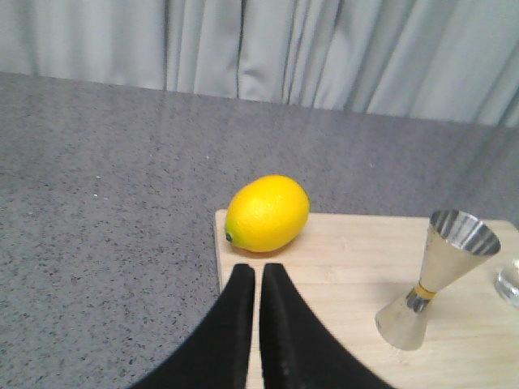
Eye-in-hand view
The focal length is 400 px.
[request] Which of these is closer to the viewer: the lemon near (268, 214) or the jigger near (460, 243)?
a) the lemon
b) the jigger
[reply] b)
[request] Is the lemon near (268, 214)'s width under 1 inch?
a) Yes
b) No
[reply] b)
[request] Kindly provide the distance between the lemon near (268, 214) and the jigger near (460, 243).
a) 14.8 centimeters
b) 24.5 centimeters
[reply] a)
